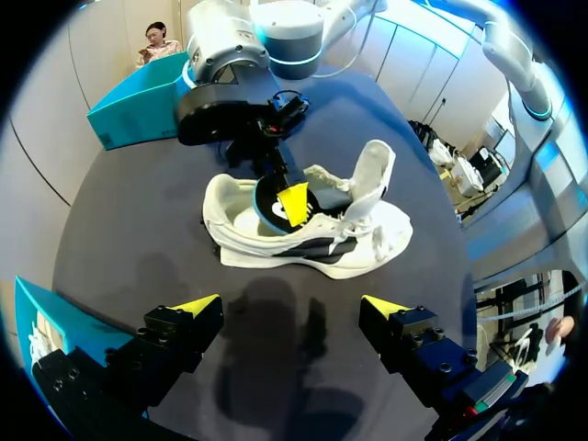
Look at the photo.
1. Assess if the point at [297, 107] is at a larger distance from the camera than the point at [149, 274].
No
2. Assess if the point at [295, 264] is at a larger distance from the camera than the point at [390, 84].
No
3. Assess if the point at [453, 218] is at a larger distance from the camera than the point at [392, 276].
Yes
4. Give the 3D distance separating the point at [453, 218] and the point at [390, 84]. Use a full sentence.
The 3D distance between the point at [453, 218] and the point at [390, 84] comes to 205.6 cm.
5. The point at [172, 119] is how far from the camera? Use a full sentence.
The point at [172, 119] sits 31.1 cm from the camera.
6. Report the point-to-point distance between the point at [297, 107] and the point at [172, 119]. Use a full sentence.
The straight-line distance between the point at [297, 107] and the point at [172, 119] is 33.5 cm.
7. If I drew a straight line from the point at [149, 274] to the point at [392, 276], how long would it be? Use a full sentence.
The point at [149, 274] and the point at [392, 276] sit about 37.6 cm from each other.
